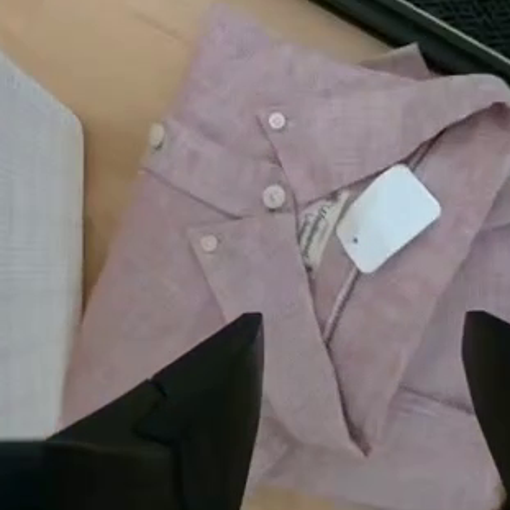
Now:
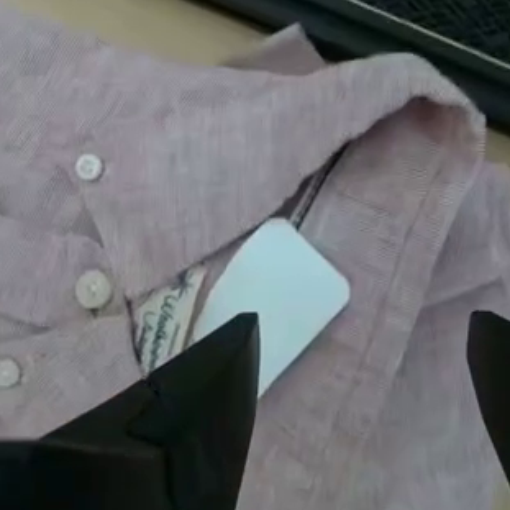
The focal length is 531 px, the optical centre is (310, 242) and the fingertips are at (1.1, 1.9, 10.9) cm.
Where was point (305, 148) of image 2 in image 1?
[423, 125]
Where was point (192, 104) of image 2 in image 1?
[348, 89]
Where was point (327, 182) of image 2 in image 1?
[434, 146]
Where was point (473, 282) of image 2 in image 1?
out of view
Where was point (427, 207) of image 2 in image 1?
[492, 168]
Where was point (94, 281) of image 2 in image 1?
[275, 191]
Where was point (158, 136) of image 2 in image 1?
[324, 107]
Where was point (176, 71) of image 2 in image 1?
[337, 67]
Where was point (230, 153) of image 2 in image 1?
[373, 122]
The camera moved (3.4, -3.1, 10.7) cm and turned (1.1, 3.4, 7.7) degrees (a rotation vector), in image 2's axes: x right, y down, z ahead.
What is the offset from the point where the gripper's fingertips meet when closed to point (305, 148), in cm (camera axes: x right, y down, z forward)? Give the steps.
Match in image 1: (423, 125)
Lens distortion: small
Without the rotation = (423, 125) rotated by (-1.1, -3.4, -7.7) degrees = (374, 125)
Disparity in x = 374 − 305 = 69 px
Pixels from centre = 374 − 310 = 64 px
Depth = (focal length × move right − pixels from centre × move ahead) / disparity = (531 × 3.4 − 64 × 10.7) / 69 = (1805.4 − 684.8) / 69 = 1120.6 / 69 = 16.2 cm
Right of the camera = (x − centre x) × depth / focal length = (305 − 310) × 16.2 / 531 = -0.2 cm
Down from the camera = (y − centre y) × depth / focal length = (148 − 242) × 16.2 / 531 = -2.9 cm
Offset = (right, down, depth) − fingertips = (-0.2, -2.9, 16.2) − (1.1, 1.9, 10.9) = (-1.3, -4.8, 5.3) cm
Between the fingers? no
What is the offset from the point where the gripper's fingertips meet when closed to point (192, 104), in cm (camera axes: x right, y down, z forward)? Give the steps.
Match in image 1: (348, 89)
Lens distortion: small
Without the rotation = (348, 89) rotated by (-1.1, -3.4, -7.7) degrees = (296, 99)
Disparity in x = 296 − 192 = 104 px
Pixels from centre = 296 − 310 = -14 px
Depth = (focal length × move right − pixels from centre × move ahead) / disparity = (531 × 3.4 − (-14) × 10.7) / 104 = (1805.4 − (-149.8)) / 104 = 1955.2 / 104 = 18.8 cm
Right of the camera = (x − centre x) × depth / focal length = (192 − 310) × 18.8 / 531 = -4.2 cm
Down from the camera = (y − centre y) × depth / focal length = (104 − 242) × 18.8 / 531 = -4.9 cm
Offset = (right, down, depth) − fingertips = (-4.2, -4.9, 18.8) − (1.1, 1.9, 10.9) = (-5.3, -6.8, 7.9) cm
Between the fingers? no
